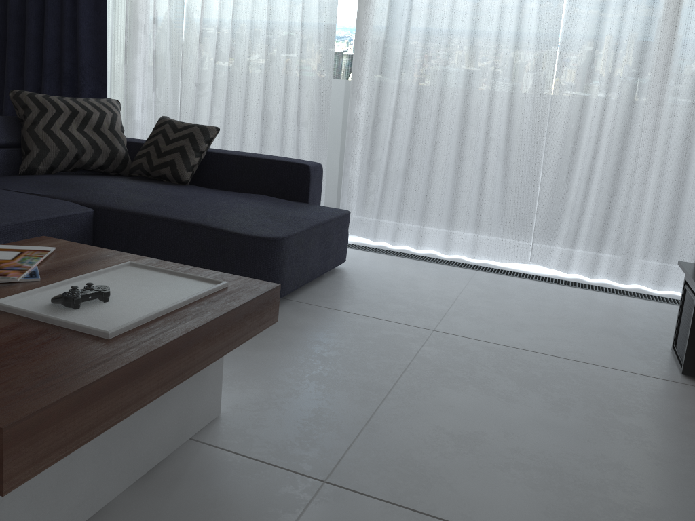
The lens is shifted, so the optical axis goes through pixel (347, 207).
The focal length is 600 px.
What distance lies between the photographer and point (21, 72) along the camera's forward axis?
452 centimetres

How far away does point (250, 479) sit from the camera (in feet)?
4.19

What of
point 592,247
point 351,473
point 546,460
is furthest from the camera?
point 592,247

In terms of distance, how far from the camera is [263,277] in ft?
7.60

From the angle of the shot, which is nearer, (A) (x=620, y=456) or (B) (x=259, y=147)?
(A) (x=620, y=456)

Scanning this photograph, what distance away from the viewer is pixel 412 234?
3.59m

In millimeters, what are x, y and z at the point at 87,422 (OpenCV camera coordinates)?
(-408, 338, 940)

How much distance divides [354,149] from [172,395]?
8.14 feet

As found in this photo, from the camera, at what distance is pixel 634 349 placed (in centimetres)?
227

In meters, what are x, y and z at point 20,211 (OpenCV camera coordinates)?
(-1.25, 0.02, 2.29)

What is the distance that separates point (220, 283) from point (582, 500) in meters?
0.95

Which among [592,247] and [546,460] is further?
[592,247]

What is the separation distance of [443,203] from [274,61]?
140 cm

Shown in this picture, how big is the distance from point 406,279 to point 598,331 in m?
0.90

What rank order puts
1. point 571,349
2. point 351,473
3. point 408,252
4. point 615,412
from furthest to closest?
point 408,252
point 571,349
point 615,412
point 351,473

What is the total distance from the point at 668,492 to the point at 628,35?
2.40 metres

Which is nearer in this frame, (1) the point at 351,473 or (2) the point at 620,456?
(1) the point at 351,473

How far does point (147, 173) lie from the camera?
10.6ft

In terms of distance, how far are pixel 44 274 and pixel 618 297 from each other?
8.47 ft

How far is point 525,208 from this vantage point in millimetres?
3327

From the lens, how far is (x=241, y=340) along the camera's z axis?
4.52ft

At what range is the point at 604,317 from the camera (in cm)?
262

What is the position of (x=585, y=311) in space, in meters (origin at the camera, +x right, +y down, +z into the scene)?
(1.06, 0.47, 2.68)
